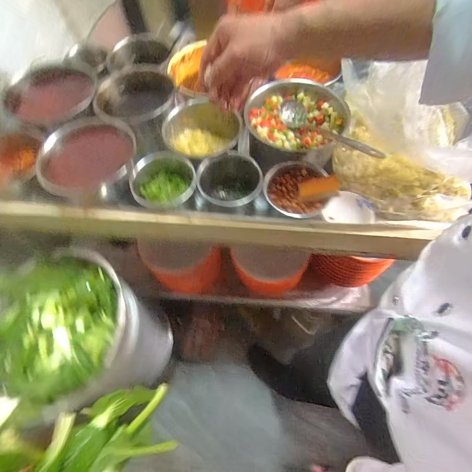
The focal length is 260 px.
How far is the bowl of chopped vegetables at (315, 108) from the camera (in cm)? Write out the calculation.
Endpoints: (247, 118), (349, 118)
Actual size ≈ 19.9 cm
Size in the image = 349 - 247 = 102 px
Depth = focal length · actual size / size in the image = 260 · 19.9 / 102 = 50.7 cm
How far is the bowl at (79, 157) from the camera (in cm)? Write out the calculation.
Endpoints: (37, 157), (133, 157)
Actual size ≈ 17.7 cm
Size in the image = 133 - 37 = 96 px
Depth = focal length · actual size / size in the image = 260 · 17.7 / 96 = 47.9 cm
